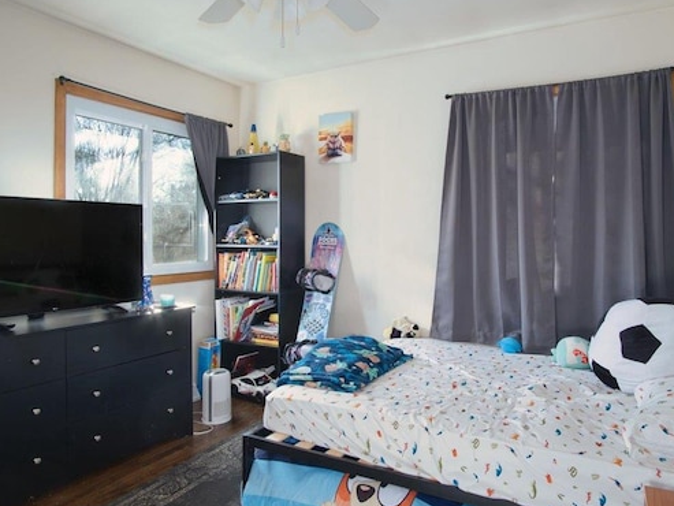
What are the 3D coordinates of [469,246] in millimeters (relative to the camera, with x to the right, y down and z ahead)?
(893, -42, 2986)

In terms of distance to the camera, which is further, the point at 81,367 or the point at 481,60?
the point at 481,60

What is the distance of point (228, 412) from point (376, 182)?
1.93 metres

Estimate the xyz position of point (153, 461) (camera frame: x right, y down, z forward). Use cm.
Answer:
(-101, 116, 266)

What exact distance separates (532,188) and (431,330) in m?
1.16

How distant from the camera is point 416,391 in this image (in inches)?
82.1

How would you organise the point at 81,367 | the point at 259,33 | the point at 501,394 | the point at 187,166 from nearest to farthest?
the point at 501,394
the point at 81,367
the point at 259,33
the point at 187,166

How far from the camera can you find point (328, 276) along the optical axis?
11.6 feet

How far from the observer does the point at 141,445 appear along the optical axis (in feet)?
8.97

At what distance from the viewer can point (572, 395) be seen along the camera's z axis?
194 centimetres

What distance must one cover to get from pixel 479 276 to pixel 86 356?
7.55ft

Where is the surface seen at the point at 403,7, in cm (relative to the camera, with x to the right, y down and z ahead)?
(39, -141, 255)

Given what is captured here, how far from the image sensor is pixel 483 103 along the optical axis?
2.91 m

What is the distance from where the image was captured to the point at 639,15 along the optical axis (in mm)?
2491

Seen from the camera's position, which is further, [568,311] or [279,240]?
[279,240]

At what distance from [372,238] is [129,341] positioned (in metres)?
1.75

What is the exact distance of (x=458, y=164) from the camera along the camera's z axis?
298 cm

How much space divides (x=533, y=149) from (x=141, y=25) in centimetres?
257

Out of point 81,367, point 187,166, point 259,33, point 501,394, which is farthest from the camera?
point 187,166

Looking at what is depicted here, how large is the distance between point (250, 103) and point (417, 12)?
74.0 inches

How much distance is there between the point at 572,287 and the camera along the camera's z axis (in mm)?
2620

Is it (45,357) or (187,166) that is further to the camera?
(187,166)

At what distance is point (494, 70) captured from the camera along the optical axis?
116 inches
